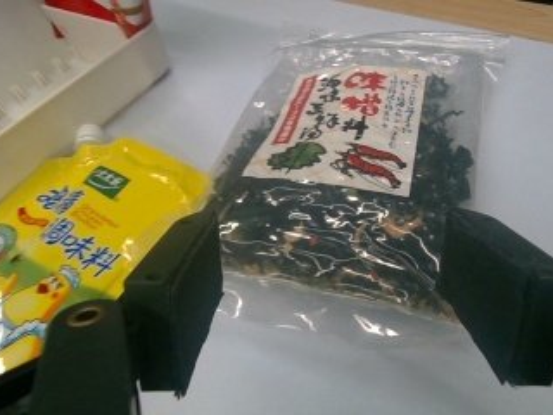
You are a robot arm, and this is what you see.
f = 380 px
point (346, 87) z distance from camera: 0.269 metres.
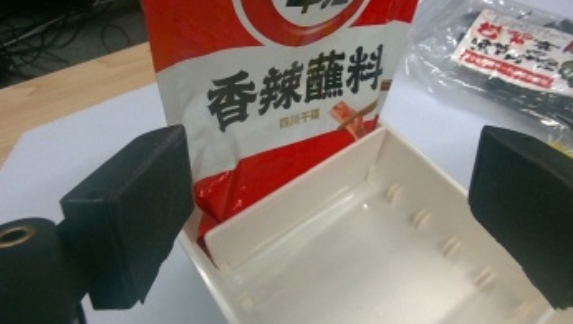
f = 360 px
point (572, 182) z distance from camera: 0.067 metres.
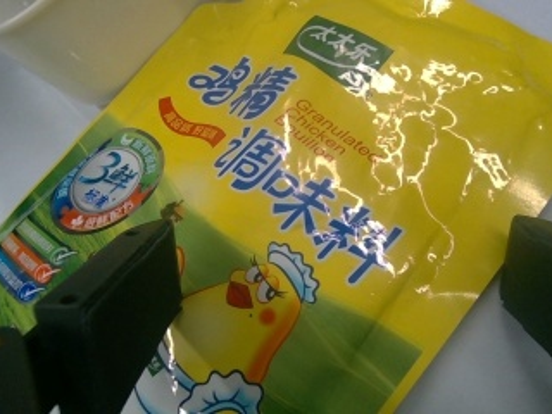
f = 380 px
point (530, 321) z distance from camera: 0.072 metres.
